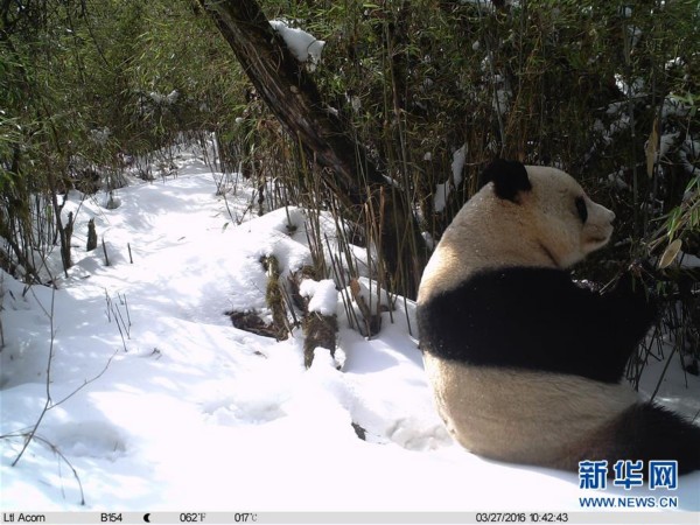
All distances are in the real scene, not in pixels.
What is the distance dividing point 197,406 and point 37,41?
227 cm

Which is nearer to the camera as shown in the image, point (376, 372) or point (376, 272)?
point (376, 372)

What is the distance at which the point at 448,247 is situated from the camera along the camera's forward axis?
2.02m

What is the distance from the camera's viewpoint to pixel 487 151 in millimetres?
2971

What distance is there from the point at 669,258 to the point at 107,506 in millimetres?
1665

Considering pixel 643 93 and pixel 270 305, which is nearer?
pixel 643 93

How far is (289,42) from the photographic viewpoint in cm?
280

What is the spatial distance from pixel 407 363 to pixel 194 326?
43.1 inches

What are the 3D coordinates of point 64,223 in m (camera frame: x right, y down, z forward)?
(-2.39, -0.33, 4.94)

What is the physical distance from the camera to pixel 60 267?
4086 mm

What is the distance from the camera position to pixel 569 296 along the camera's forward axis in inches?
73.7

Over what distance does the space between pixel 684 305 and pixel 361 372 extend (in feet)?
5.19

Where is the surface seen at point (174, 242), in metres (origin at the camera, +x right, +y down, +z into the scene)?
(-1.40, -0.16, 4.71)

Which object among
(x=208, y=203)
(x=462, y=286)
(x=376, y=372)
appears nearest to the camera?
(x=462, y=286)

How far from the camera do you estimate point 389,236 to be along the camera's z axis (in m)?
3.05

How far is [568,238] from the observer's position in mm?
2100

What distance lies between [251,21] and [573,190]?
162 centimetres

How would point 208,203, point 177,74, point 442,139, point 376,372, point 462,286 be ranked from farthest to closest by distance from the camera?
1. point 208,203
2. point 177,74
3. point 442,139
4. point 376,372
5. point 462,286

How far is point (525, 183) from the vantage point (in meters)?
2.01

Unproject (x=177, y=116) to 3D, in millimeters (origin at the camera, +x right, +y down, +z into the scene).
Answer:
(-2147, -1827, 7371)

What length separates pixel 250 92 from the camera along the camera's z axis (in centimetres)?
353

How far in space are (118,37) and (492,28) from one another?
4559 mm

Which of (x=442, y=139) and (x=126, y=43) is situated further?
(x=126, y=43)
